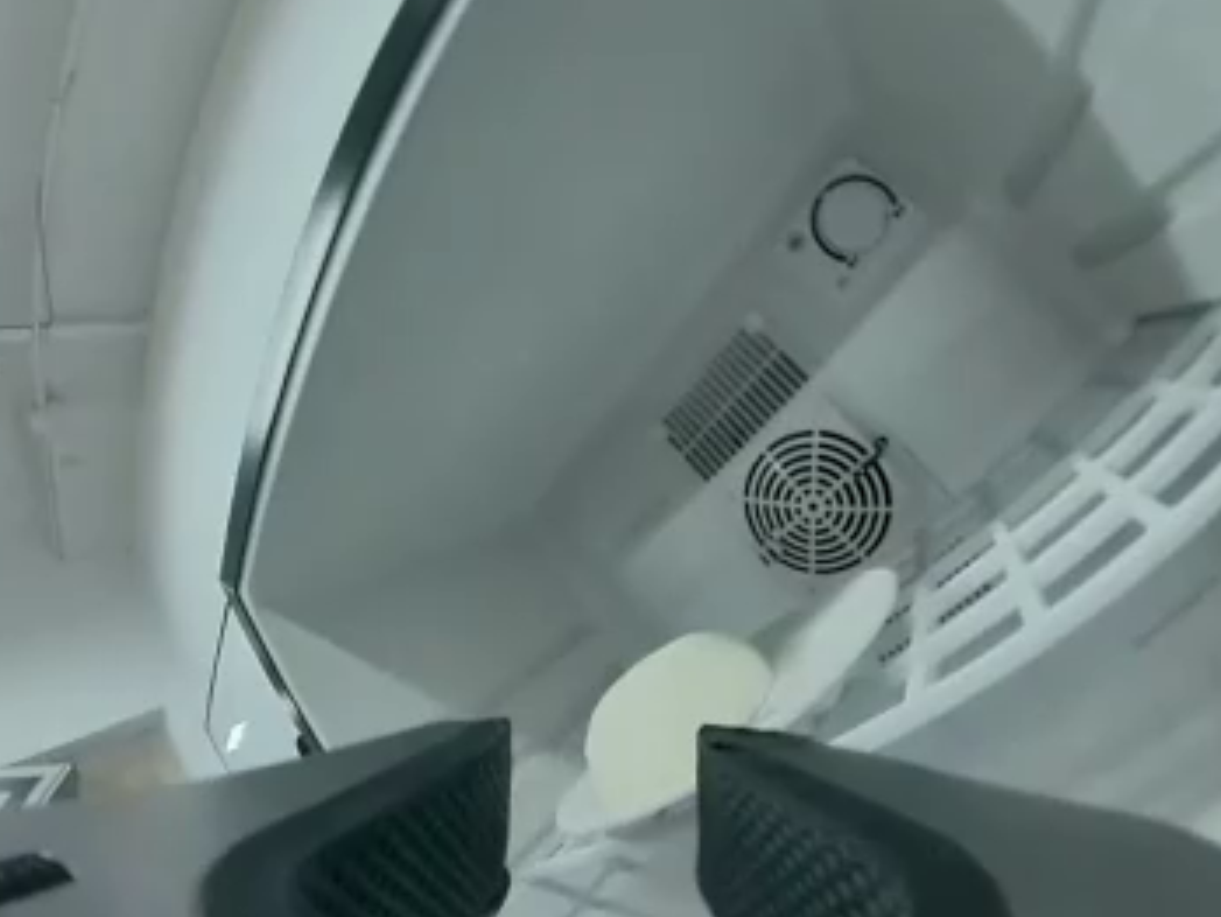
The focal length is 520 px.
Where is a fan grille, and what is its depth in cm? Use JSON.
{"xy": [809, 502], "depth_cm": 27.0}
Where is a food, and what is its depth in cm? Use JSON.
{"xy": [676, 712], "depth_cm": 17.5}
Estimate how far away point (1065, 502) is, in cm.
12.5
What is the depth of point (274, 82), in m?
1.013
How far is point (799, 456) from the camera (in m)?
0.273
